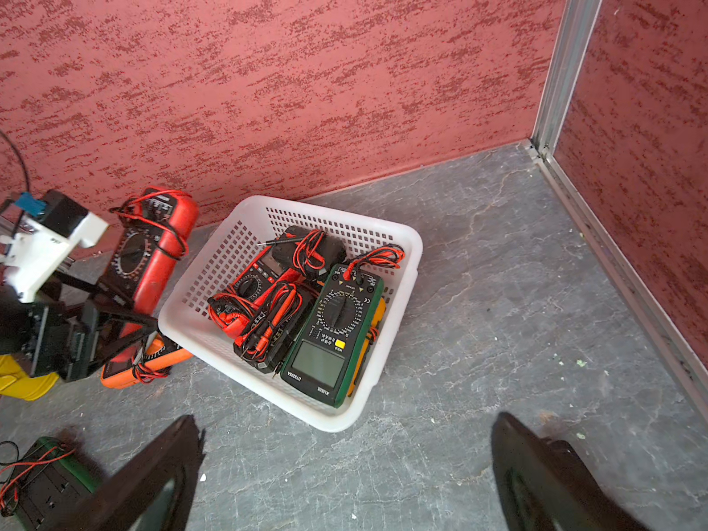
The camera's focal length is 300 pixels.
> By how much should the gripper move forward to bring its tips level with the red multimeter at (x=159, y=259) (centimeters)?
23.3cm.
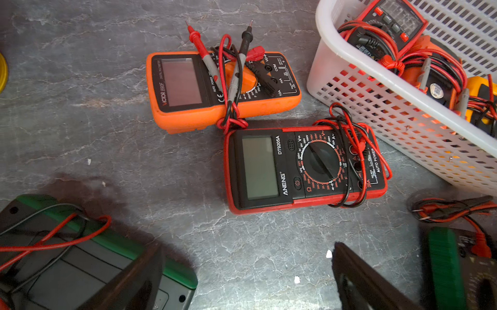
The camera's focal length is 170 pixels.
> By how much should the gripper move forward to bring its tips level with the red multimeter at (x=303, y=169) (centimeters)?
10.2cm.
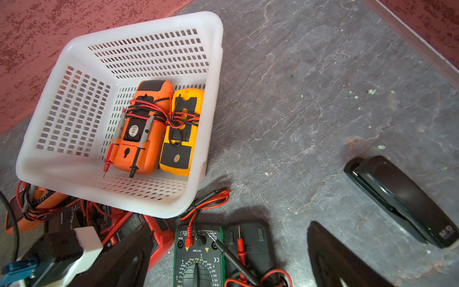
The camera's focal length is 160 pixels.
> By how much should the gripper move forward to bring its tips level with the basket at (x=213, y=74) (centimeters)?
14.9cm.
